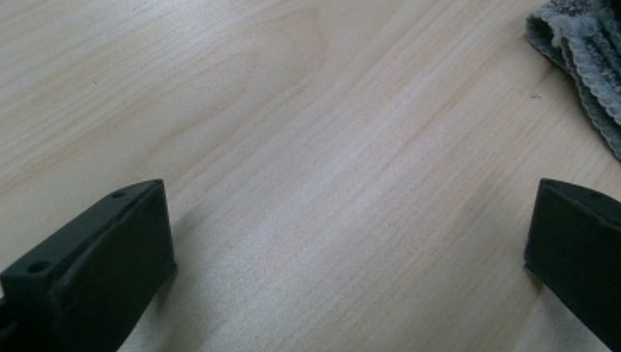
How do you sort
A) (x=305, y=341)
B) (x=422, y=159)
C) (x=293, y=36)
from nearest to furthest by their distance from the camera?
(x=305, y=341) → (x=422, y=159) → (x=293, y=36)

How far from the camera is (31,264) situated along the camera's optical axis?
0.176ft

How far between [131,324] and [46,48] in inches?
4.44

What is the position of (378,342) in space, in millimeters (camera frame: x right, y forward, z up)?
(17, 90, -41)

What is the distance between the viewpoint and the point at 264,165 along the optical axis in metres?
0.111

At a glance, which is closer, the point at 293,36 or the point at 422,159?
the point at 422,159

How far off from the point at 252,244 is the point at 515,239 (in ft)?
0.238

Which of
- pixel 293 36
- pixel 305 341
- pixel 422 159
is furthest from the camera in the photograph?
pixel 293 36

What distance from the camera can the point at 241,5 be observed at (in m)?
0.140

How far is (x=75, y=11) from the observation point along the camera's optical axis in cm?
13.8

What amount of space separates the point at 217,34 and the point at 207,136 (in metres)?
0.044

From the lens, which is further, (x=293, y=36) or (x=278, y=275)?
(x=293, y=36)

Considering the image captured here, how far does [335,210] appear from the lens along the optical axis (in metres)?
0.105

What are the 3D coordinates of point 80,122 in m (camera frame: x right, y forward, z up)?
(-0.074, 0.117, 0.017)

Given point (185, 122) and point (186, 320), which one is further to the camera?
point (185, 122)

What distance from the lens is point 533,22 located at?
0.428 feet

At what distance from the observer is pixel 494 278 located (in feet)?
0.319

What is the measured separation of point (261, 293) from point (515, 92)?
0.105 m

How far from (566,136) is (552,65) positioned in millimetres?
30

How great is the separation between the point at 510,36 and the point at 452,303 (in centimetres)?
10.1

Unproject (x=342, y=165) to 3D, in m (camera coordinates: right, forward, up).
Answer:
(0.010, 0.111, 0.003)

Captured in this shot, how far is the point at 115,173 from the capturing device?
0.109m

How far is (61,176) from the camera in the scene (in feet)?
0.356
